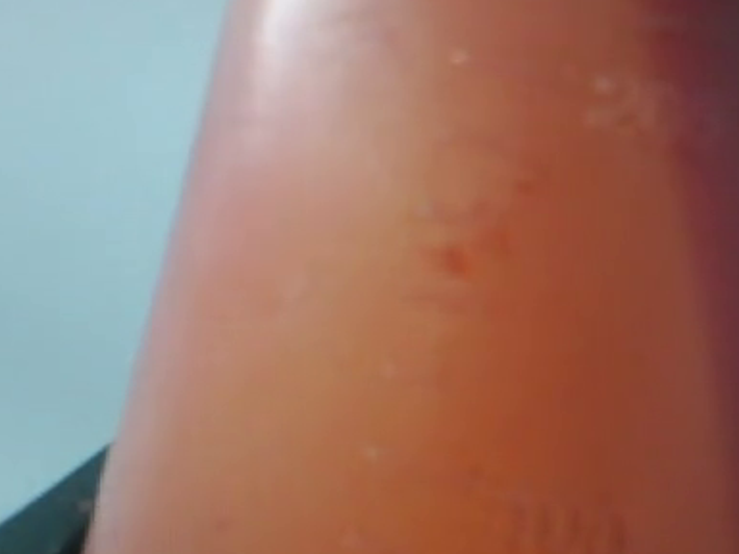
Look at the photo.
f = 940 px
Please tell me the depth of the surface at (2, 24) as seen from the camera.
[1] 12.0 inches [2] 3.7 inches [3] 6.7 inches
1
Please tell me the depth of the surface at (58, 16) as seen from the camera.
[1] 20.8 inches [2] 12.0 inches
2
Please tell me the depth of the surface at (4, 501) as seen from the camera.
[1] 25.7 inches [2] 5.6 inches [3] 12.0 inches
3
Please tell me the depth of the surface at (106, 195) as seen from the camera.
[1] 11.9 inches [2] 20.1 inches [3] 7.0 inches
1
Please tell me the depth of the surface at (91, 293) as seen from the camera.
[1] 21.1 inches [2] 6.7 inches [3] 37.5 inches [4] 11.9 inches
4
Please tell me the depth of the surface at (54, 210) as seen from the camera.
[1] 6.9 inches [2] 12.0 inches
2
